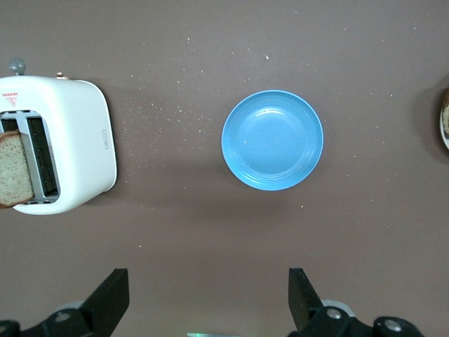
**Question:** Which way is the slice located at (16, 187) from the fingertips, left or right, and how far? (Unit: m) Roughly is fine.
**Answer:** left: 0.31 m

**Question:** How would the gripper need to translate, in its own coordinates, for its tips to touch the toaster located at (59, 114)? (Unit: m) Roughly is fine.
**Answer:** left: 0.25 m, up: 0.13 m, forward: 0.26 m

**Question:** Do the fingers need to come up or go down in the wrist cam's view to aim at the blue plate located at (271, 136)?
**Answer:** up

**Question:** From the jaws, how far left or right is the blue plate located at (271, 136)? (Unit: m) Roughly is fine.
**Answer:** right: 0.10 m

